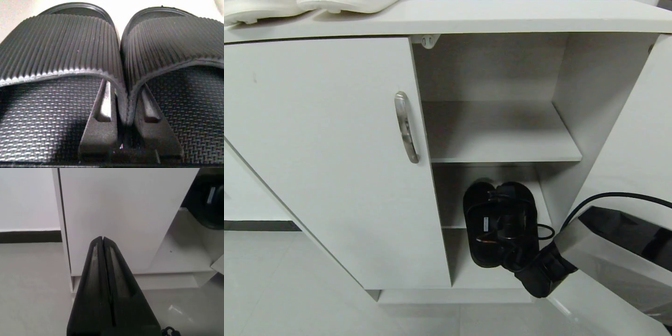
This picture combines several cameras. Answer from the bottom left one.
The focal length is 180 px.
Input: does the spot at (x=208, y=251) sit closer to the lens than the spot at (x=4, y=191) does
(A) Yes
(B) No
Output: B
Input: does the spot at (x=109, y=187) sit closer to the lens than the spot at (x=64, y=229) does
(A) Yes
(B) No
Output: A
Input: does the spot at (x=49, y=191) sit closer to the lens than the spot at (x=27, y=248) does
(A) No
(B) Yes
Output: B
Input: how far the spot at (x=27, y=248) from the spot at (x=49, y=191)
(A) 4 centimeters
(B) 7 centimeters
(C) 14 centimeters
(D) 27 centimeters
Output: D
